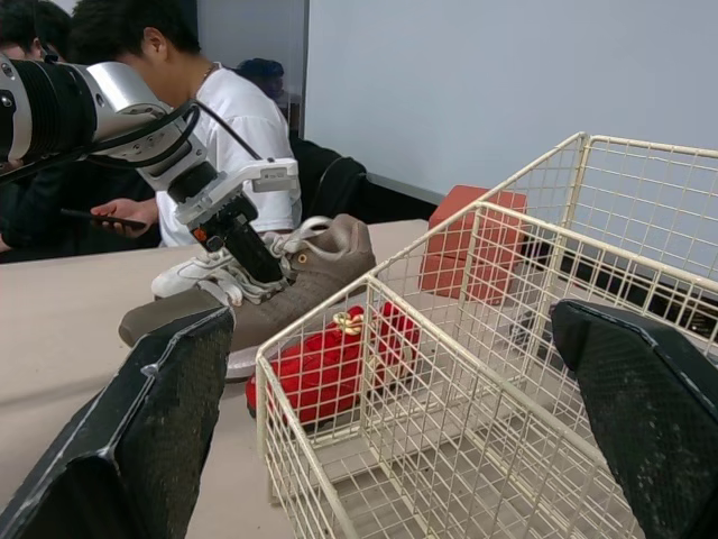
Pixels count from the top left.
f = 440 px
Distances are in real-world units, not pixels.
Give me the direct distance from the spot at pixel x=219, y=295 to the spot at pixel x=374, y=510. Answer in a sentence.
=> It's about 206 mm.
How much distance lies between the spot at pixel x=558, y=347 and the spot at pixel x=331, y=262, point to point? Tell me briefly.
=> Roughly 311 mm.
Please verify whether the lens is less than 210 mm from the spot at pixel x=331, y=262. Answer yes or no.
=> No.
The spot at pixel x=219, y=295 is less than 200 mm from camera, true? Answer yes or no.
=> No.
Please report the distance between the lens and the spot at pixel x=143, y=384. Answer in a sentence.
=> It's about 63 mm away.
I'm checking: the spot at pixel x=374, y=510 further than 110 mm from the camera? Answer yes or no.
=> Yes.
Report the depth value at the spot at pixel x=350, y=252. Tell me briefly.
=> Approximately 410 mm.
